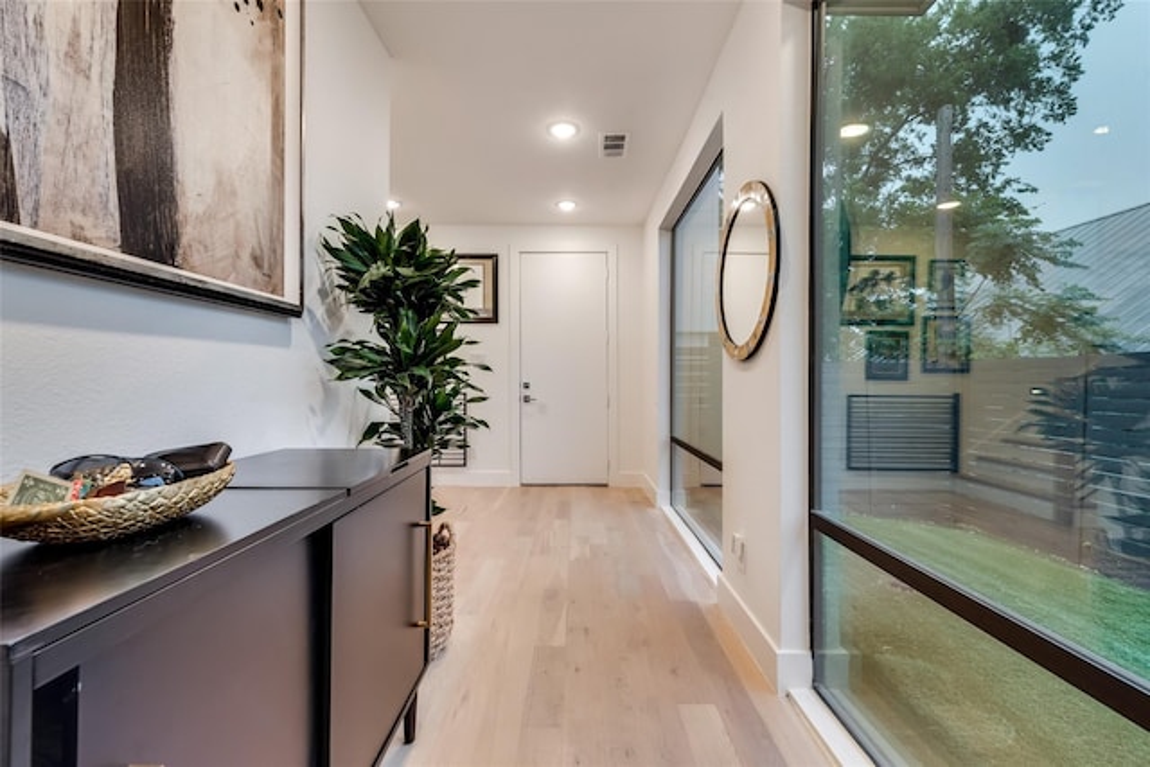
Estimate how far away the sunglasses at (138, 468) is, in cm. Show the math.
Edges: (51, 467), (182, 474)
Actual span: about 19.6 cm
Span in pixels = sqrt((182 - 51)^2 + (474 - 467)^2) = 131 px
Focal length: about 520 px
Distance from the camera = focal length * actual span / span in pixels = 520 * 19.6 / 131 = 77.8 cm
